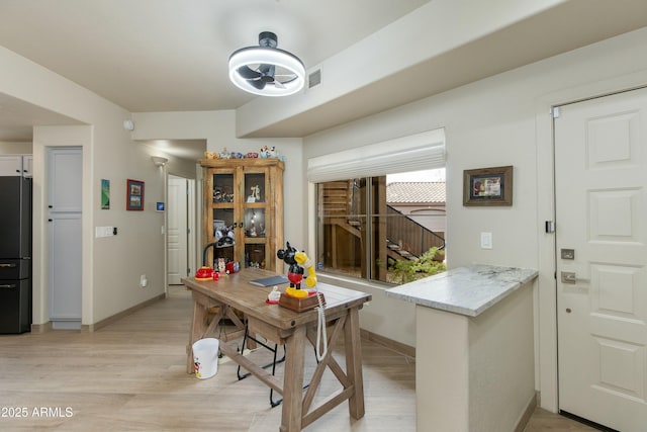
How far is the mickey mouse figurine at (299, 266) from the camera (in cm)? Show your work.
Endpoints: (287, 241), (302, 298)
Real size ≈ 33.8 cm
Size in pixels = √((302 - 287)² + (298 - 241)²) = 59 px
Focal length ≈ 300 px
Depth = focal length · real size / size in pixels = 300 · 33.8 / 59 = 171.9 cm
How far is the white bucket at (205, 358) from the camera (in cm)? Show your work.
Endpoints: (205, 337), (205, 379)
Real size ≈ 33.4 cm
Size in pixels = 379 - 337 = 42 px
Depth = focal length · real size / size in pixels = 300 · 33.4 / 42 = 238.6 cm
